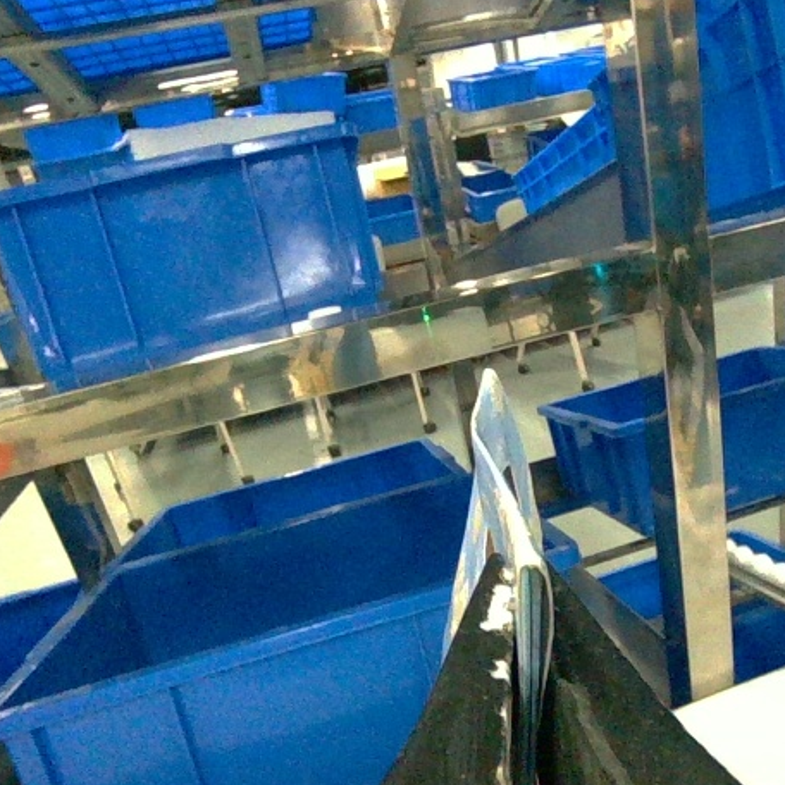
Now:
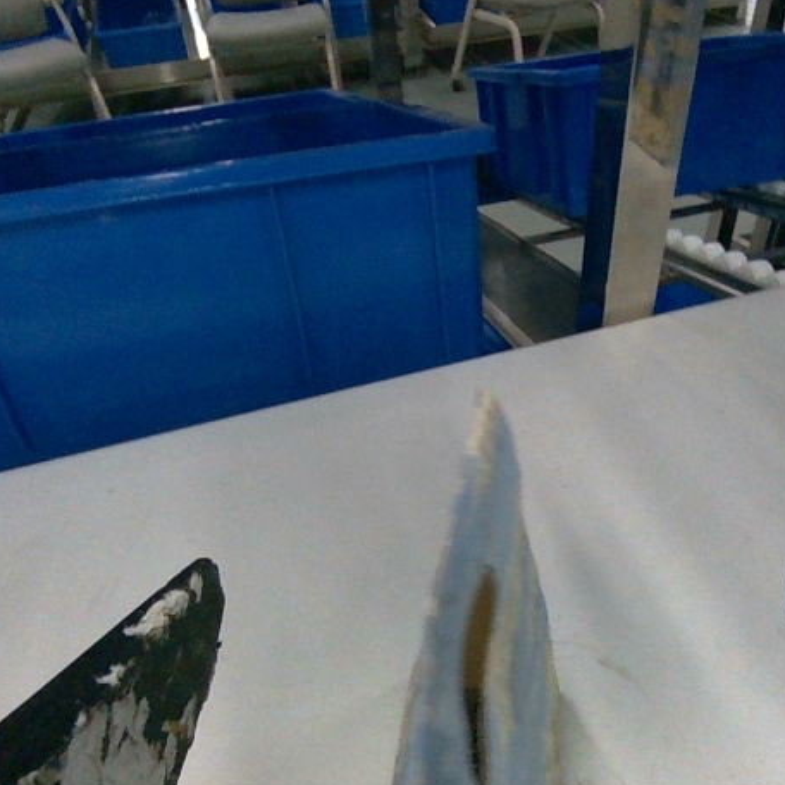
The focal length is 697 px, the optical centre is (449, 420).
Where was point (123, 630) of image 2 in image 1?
on the gripper
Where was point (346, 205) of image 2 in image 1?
hidden
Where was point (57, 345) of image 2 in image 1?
[251, 752]
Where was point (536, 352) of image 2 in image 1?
hidden
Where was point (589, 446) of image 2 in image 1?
out of view
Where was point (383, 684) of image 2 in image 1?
out of view
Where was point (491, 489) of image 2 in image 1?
out of view
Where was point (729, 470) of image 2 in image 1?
out of view
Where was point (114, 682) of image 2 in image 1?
on the gripper
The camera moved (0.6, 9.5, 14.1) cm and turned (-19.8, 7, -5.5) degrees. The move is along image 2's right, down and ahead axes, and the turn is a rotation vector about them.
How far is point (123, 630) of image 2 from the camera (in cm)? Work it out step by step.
In image 1: it moves with the camera, so can't triangulate
Depth ≈ 8.1 cm
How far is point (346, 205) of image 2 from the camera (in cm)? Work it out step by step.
In image 1: hidden, so can't triangulate
Depth ≈ 43.9 cm
